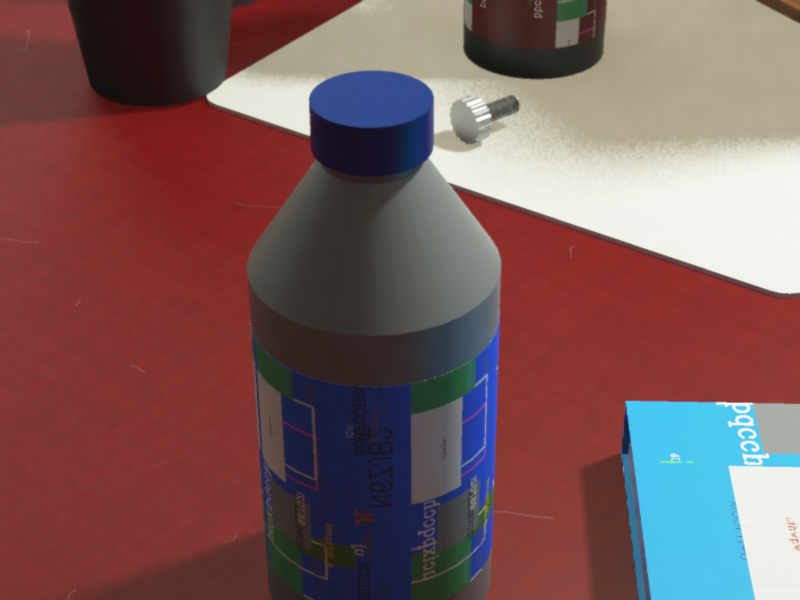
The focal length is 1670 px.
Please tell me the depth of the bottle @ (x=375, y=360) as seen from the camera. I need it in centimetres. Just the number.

40.2

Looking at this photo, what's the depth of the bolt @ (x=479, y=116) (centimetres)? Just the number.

68.4

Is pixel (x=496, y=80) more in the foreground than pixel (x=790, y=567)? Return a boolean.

false

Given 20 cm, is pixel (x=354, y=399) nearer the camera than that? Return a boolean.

false

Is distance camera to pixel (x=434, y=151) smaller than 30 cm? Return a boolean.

false

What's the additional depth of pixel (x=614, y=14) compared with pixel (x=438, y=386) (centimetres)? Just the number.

39.1

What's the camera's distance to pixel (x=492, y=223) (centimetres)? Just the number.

64.6

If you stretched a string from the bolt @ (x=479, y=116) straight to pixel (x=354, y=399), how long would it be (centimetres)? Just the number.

29.6

